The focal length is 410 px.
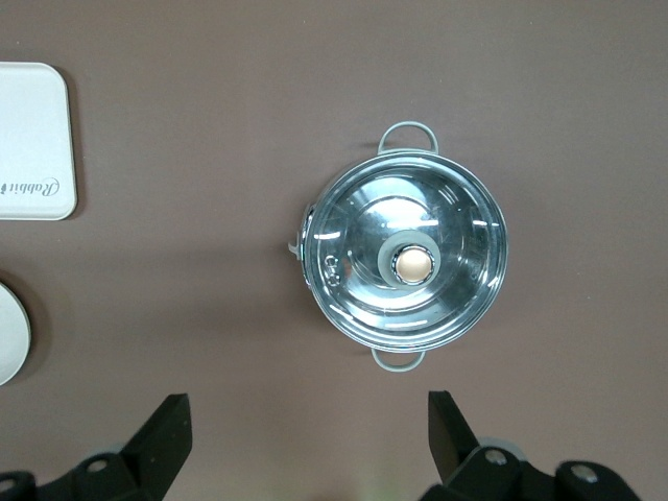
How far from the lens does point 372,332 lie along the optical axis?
0.511 metres

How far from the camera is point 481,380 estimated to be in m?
0.648

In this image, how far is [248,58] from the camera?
0.563 metres

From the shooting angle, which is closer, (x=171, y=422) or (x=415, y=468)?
(x=171, y=422)

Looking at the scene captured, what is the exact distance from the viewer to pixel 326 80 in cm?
56.8

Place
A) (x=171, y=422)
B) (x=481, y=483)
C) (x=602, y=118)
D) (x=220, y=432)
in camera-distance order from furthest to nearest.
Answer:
(x=220, y=432) > (x=602, y=118) > (x=171, y=422) > (x=481, y=483)

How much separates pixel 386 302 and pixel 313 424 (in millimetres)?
265

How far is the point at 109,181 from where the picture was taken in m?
0.594

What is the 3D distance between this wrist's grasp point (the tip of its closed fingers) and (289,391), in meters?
0.521

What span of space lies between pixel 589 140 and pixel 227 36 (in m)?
0.537

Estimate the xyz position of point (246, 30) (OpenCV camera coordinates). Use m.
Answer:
(-0.125, -0.307, 0.556)

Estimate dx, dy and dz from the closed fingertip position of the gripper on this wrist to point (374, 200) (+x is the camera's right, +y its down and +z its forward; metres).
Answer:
(0.063, -0.131, 0.400)

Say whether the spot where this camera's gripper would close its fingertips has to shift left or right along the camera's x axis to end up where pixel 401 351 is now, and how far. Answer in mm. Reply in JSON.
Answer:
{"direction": "right", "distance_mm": 90}

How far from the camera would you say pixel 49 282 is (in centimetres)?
62.2

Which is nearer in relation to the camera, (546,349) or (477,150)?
(477,150)

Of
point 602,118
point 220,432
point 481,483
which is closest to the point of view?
point 481,483

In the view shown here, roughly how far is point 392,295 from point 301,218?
0.581ft

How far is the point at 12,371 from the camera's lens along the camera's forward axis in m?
0.632

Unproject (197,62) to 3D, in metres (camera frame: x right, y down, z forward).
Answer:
(-0.195, -0.267, 0.564)

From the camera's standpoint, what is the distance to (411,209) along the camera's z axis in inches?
22.61

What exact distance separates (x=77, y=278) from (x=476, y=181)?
1.963 feet

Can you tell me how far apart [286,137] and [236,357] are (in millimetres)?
350

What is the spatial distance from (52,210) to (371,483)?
2.194 feet

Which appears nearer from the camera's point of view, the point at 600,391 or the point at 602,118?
the point at 602,118

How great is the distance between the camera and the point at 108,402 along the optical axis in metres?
0.659

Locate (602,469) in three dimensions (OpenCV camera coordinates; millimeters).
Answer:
(63, 52, 95)

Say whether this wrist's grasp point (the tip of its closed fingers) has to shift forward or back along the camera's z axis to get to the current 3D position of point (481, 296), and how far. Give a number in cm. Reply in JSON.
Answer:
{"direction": "forward", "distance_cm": 35.2}
